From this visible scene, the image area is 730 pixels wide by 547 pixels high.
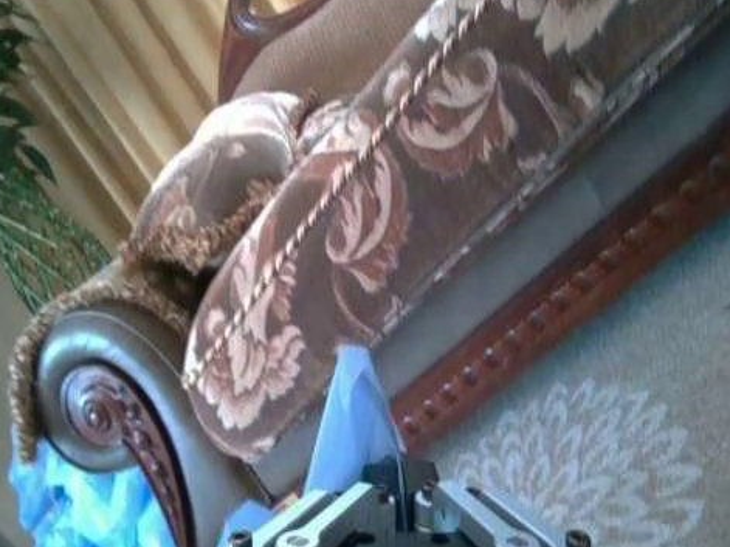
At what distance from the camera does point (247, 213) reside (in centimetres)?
87.2

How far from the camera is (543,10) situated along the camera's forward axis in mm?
585

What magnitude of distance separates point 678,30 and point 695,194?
191 mm

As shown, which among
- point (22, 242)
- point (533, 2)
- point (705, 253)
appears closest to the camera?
point (533, 2)

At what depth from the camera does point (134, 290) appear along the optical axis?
34.10 inches

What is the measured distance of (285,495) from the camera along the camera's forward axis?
0.907 m

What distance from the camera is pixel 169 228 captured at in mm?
887

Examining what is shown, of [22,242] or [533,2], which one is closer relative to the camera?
[533,2]

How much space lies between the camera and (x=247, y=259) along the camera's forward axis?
757mm

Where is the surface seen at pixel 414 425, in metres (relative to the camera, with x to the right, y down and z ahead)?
(0.081, 0.188, 0.820)

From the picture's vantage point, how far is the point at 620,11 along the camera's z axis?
56.4cm

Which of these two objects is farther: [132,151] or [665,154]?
[132,151]

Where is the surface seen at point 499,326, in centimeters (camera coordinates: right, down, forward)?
(20.4, 6.0, 75.9)

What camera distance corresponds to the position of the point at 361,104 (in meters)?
0.693

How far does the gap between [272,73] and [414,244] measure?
41.26 inches

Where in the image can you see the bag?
(352, 419)

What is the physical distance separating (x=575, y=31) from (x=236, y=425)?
2.016ft

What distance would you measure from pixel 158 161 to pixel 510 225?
208.3 cm
